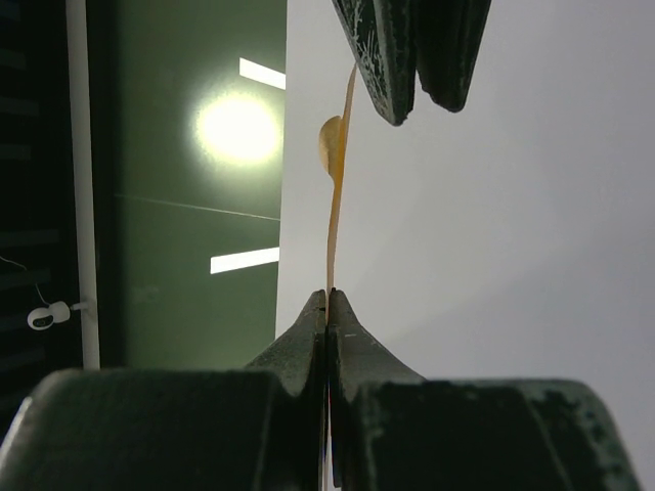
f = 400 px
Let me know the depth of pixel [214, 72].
104.4 centimeters or so.
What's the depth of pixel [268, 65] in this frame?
96.6 centimeters, roughly.
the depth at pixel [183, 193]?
Looks like 116.1 centimeters.
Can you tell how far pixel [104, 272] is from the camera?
Looks like 138.0 centimeters.
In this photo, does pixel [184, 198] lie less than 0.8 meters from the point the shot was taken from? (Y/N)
N
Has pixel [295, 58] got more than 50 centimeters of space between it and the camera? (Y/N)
Y
